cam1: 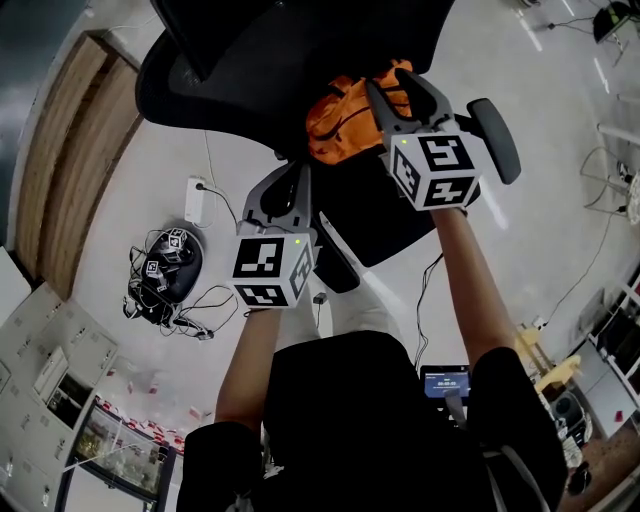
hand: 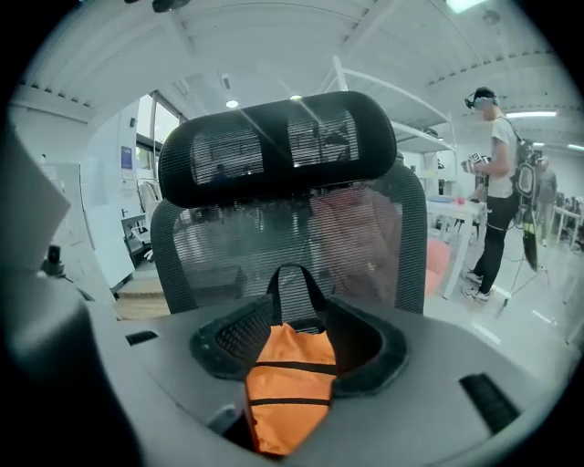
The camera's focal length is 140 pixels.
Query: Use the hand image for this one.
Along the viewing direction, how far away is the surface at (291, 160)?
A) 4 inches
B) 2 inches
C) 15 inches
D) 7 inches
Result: D) 7 inches
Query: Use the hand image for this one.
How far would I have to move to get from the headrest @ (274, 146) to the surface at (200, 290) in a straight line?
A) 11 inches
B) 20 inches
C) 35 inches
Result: A) 11 inches
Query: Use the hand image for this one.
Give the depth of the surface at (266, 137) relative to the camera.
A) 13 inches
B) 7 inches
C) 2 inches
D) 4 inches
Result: B) 7 inches
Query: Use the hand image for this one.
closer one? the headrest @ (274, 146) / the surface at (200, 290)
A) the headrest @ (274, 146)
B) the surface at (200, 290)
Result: A) the headrest @ (274, 146)
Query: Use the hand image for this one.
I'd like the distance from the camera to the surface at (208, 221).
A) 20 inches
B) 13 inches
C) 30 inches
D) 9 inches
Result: D) 9 inches
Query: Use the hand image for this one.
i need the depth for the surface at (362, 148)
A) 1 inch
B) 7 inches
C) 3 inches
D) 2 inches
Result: B) 7 inches
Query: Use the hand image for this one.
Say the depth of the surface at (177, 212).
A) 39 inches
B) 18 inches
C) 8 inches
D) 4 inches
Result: C) 8 inches
